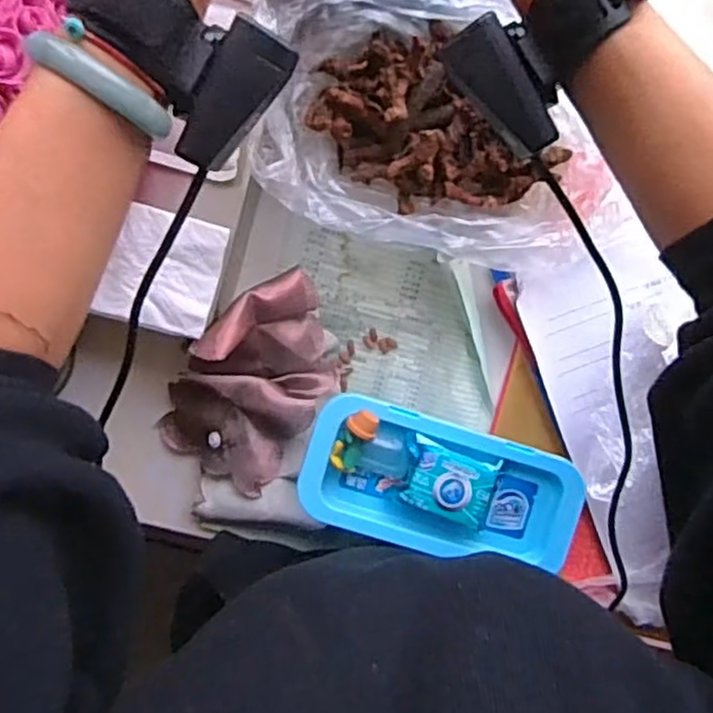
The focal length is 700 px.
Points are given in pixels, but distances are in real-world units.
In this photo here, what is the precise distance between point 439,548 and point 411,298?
201mm

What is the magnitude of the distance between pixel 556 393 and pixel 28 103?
407 mm

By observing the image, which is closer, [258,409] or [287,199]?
[287,199]

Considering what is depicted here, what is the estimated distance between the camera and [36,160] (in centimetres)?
29.0

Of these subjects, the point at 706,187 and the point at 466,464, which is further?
the point at 466,464

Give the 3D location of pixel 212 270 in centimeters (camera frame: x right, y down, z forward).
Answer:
(-10.1, -6.1, 50.0)

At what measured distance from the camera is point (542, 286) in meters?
0.537

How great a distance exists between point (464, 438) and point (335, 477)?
8.7 centimetres

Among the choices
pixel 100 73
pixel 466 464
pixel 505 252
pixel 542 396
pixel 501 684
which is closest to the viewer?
pixel 501 684

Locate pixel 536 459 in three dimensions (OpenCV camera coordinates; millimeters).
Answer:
(118, 68, 453)

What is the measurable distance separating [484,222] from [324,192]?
11.6 cm

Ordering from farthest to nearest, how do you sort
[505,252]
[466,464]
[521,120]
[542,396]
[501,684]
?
[542,396] → [505,252] → [466,464] → [521,120] → [501,684]

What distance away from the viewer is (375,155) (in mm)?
529

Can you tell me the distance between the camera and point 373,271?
0.562 metres

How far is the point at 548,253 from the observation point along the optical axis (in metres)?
0.508

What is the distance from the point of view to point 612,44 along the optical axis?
0.309 m

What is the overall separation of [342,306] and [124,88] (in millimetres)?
283

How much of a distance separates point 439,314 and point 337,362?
0.091 m

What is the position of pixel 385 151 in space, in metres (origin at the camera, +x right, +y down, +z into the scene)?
(0.023, -0.154, 0.527)

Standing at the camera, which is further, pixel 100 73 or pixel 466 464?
pixel 466 464

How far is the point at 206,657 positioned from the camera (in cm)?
24.3

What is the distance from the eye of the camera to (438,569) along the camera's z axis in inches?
11.63

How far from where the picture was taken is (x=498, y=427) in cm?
56.8
